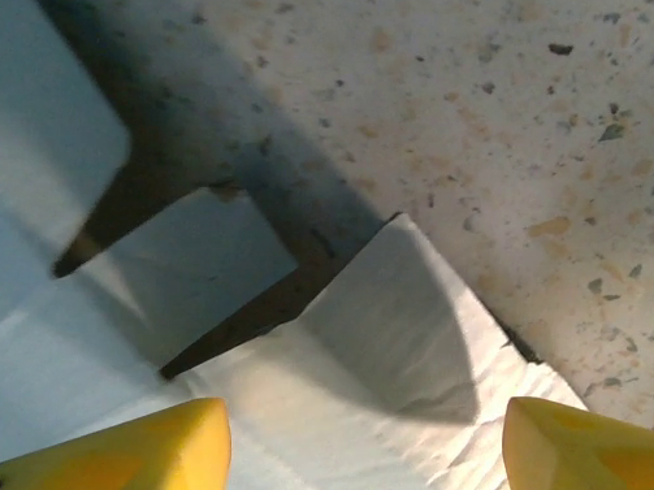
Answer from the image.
| the point at column 628, row 484 z distance from camera (centimeters) | 7.0 |
| depth reading for the point at column 261, row 108 (centimeters) | 9.9 |
| the point at column 259, row 161 distance to camera (centimeters) | 10.5 |
